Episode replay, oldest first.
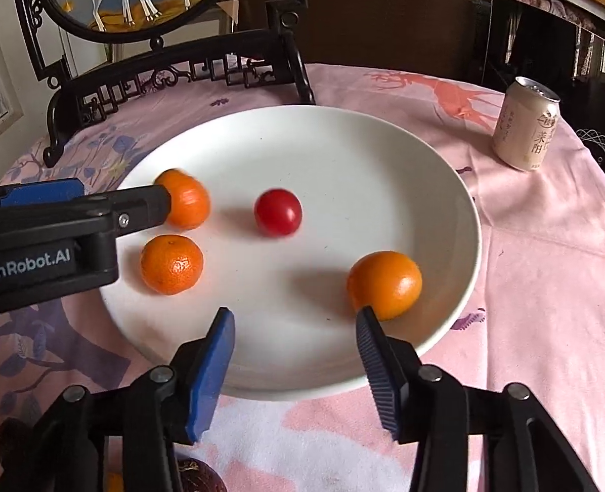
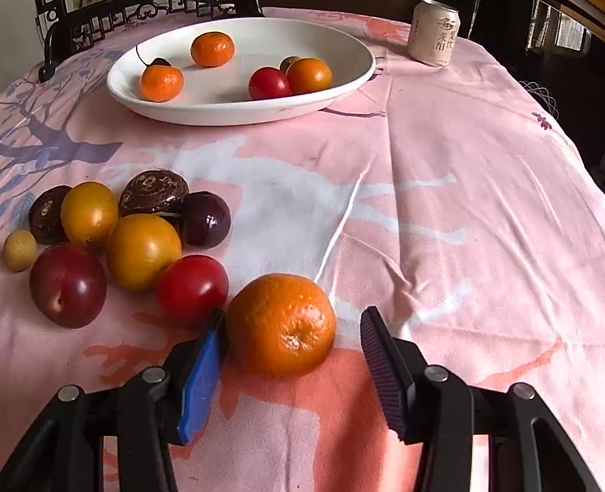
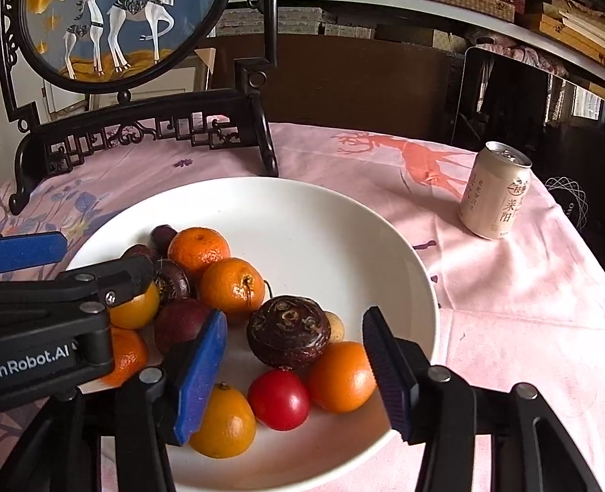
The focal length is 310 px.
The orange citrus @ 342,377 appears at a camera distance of 14.0 centimetres.
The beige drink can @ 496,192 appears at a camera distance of 25.4 centimetres.
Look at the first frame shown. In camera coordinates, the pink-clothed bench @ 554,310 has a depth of 15.9 centimetres.
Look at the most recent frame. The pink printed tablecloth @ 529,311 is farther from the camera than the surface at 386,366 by 11.4 centimetres.
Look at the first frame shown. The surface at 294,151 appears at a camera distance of 26.9 centimetres.
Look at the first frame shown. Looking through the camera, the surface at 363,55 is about 87.6 centimetres away.
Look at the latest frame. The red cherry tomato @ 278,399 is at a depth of 13.3 centimetres.
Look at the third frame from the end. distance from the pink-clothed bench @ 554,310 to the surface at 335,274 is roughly 15.9 centimetres
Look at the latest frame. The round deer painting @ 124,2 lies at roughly 24.2 centimetres from the camera.
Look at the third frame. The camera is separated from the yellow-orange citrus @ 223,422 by 11.7 centimetres.
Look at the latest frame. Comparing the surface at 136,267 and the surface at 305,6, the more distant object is the surface at 305,6.
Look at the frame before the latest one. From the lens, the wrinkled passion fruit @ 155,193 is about 15.0 centimetres away.
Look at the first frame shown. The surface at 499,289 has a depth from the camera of 17.7 centimetres.
